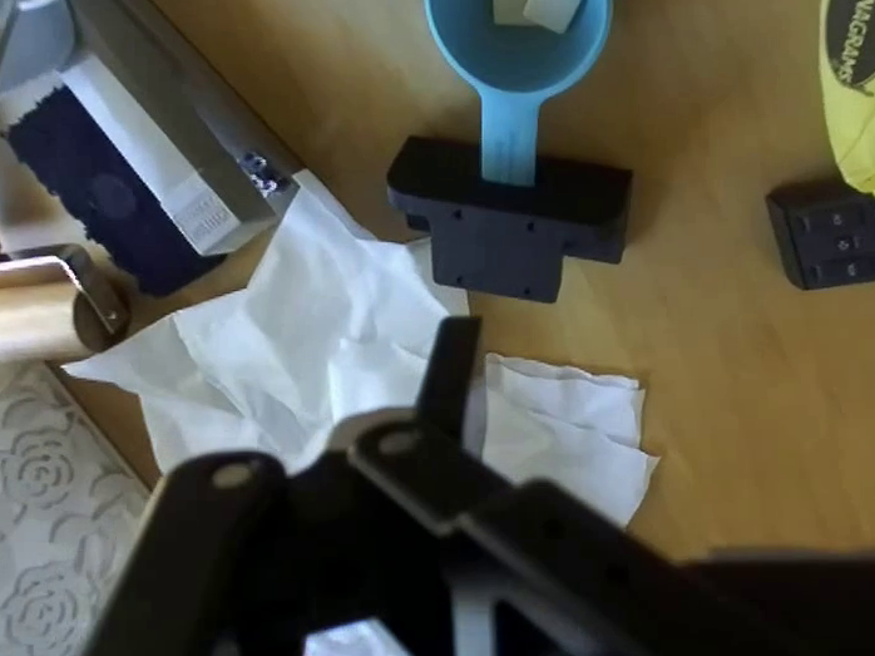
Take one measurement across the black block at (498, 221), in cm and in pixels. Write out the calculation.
Physical span ≈ 9.6 cm
Edge pixels: (393, 203), (624, 243)
Span in the image = sqrt((624 - 393)^2 + (243 - 203)^2) = 234 px
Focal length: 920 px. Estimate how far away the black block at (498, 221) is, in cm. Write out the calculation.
Distance from the camera = focal length * physical span / span in the image = 920 * 9.6 / 234 = 37.7 cm
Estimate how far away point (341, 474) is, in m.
0.12
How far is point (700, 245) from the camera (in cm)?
41.1
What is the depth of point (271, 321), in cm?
45.7
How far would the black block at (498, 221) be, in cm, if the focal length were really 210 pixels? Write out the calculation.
Distance from the camera = focal length * physical span / span in the image = 210 * 9.6 / 234 = 8.6 cm
